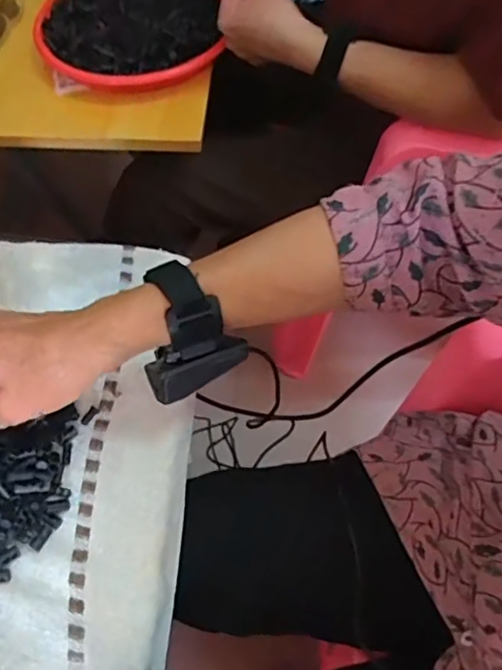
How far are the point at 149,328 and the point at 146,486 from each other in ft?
0.46

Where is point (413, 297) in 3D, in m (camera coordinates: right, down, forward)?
(0.100, -0.021, 0.388)

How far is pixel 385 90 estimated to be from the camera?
1.972 ft

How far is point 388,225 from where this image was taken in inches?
14.48

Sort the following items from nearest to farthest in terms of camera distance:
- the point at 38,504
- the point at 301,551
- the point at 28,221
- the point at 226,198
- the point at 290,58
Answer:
the point at 38,504 < the point at 301,551 < the point at 290,58 < the point at 226,198 < the point at 28,221

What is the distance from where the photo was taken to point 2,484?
15.04 inches

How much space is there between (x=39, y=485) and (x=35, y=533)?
35mm

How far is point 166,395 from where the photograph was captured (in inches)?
15.28

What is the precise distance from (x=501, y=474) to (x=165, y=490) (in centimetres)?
25.7

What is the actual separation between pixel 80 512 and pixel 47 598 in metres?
0.06

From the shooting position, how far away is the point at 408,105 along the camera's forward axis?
60.3cm

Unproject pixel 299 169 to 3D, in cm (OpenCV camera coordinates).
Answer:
(5.6, -20.9, 77.6)

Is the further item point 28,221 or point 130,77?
point 28,221

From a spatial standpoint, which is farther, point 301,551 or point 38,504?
point 301,551

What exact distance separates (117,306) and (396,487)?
0.29 metres

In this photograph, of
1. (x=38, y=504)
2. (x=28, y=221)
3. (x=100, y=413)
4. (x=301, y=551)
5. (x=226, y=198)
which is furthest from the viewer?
(x=28, y=221)

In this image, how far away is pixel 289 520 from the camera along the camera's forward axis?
1.654ft

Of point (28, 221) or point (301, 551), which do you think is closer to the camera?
point (301, 551)

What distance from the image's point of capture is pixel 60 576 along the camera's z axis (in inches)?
14.75

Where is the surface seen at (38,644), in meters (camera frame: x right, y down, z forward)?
(-0.142, 0.208, 0.350)

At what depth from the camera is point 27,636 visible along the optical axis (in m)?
0.35

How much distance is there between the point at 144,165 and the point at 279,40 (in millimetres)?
188

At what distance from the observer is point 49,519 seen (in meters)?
0.39
